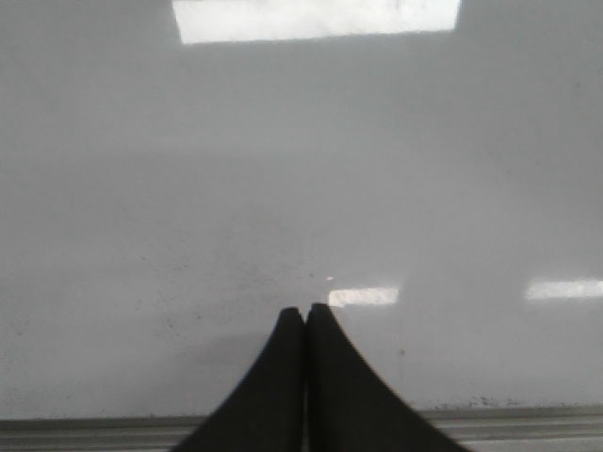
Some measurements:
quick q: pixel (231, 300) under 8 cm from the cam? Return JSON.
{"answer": false}

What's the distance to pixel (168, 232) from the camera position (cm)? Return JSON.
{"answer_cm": 16.4}

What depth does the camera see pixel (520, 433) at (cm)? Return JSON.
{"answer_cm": 13.9}

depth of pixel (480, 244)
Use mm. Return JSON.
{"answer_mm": 165}

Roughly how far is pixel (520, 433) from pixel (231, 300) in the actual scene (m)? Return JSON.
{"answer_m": 0.099}

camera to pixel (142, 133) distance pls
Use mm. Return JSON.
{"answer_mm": 165}

